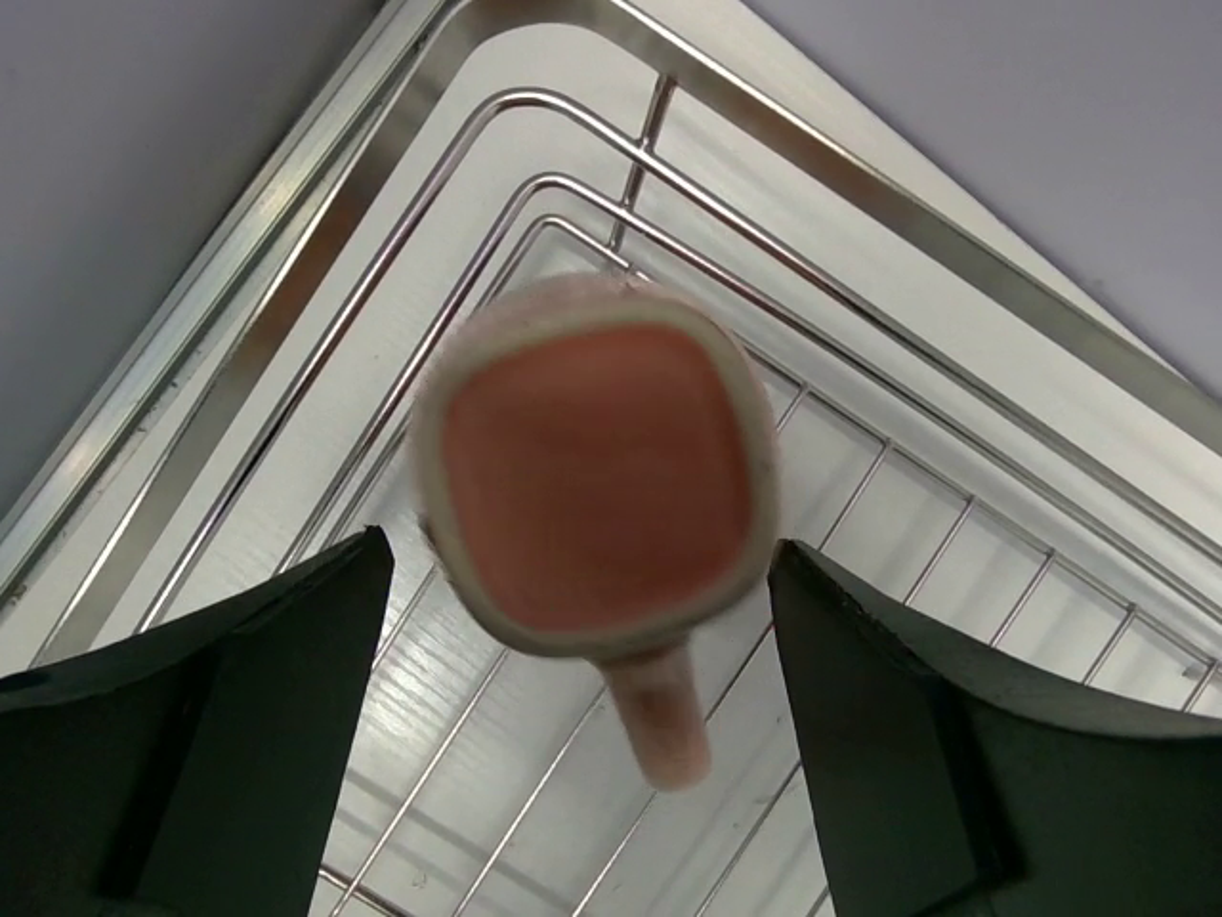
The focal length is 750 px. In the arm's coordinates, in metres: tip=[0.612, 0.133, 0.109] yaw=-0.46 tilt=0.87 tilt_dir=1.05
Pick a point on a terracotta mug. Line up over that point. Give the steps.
Terracotta mug: at (594, 480)
Spot straight below the gripper: (578, 552)
Error right in the picture ≈ 0.001 m
Error up in the picture ≈ 0.016 m
Picture right, in the arm's axes = (cos(yaw), sin(yaw)) = (cos(-0.46), sin(-0.46)) = (0.896, -0.444)
Picture up, in the arm's axes = (-sin(yaw), cos(yaw)) = (0.444, 0.896)
Move = error right × picture right + error up × picture up = 0.001 × (0.896, -0.444) + 0.016 × (0.444, 0.896) = (0.008, 0.014) m
Goal = tip + move = (0.612, 0.133) + (0.008, 0.014) = (0.620, 0.147) m
Length of the move = √(0.008² + 0.014²) = 0.016 m
Already lined up (within 0.02 m)? 0.016 < 0.02, so yes
